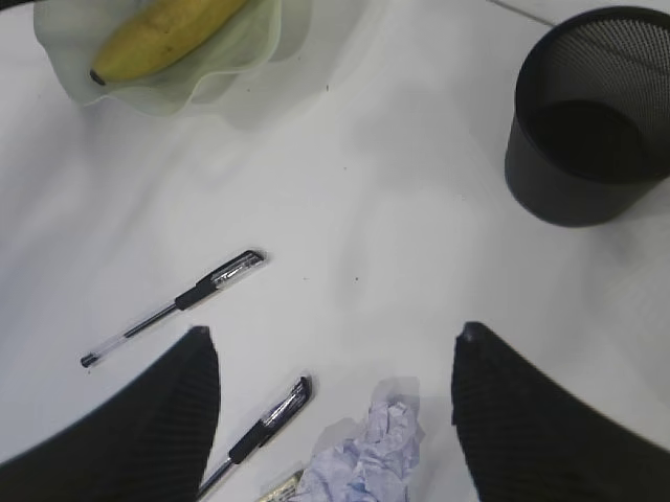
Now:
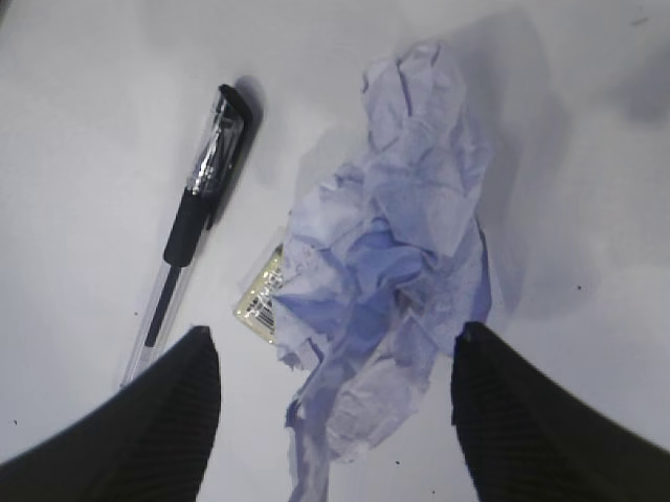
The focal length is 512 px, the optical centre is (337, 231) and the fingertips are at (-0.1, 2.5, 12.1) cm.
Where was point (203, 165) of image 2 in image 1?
[275, 411]
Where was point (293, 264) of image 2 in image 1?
[306, 485]
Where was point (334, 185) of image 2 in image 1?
[341, 450]
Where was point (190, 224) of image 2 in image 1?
[251, 437]
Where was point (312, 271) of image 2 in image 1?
[315, 492]
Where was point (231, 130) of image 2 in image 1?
[297, 399]
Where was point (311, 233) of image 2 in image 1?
[321, 471]
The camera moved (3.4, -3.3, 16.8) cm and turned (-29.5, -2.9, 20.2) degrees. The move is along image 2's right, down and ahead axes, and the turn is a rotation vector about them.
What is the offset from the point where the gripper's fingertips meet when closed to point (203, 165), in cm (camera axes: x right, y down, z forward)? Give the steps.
In image 1: (275, 411)
Lens distortion: small
Without the rotation = (275, 411) rotated by (29.5, 2.9, -20.2) degrees = (321, 150)
Shift in x = 321 - 203 = 118 px
Pixels from centre = 321 - 337 = -16 px
Depth = (focal length * move right - pixels from centre * move ahead) / shift = (512 * 3.4 - (-16) * 16.8) / 118 = (1740.8 - (-268.8)) / 118 = 2009.6 / 118 = 17.0 cm
Right of the camera = (x - centre x) * depth / focal length = (203 - 337) * 17.0 / 512 = -4.4 cm
Down from the camera = (y - centre y) * depth / focal length = (165 - 231) * 17.0 / 512 = -2.2 cm
Offset = (right, down, depth) - fingertips = (-4.4, -2.2, 17.0) - (-0.1, 2.5, 12.1) = (-4.3, -4.7, 4.9) cm
Is that point where the fingertips would close? no
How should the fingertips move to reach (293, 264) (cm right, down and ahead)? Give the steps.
In image 1: (306, 485)
Lens distortion: small
Without the rotation = (306, 485) rotated by (29.5, 2.9, -20.2) degrees = (370, 199)
Shift in x = 370 - 293 = 77 px
Pixels from centre = 370 - 337 = 33 px
Depth = (focal length * move right - pixels from centre * move ahead) / shift = (512 * 3.4 - 33 * 16.8) / 77 = (1740.8 - 554.4) / 77 = 1186.4 / 77 = 15.4 cm
Right of the camera = (x - centre x) * depth / focal length = (293 - 337) * 15.4 / 512 = -1.3 cm
Down from the camera = (y - centre y) * depth / focal length = (264 - 231) * 15.4 / 512 = 1.0 cm
Offset = (right, down, depth) - fingertips = (-1.3, 1.0, 15.4) - (-0.1, 2.5, 12.1) = (-1.2, -1.5, 3.3) cm
Is that point where the fingertips would close? no
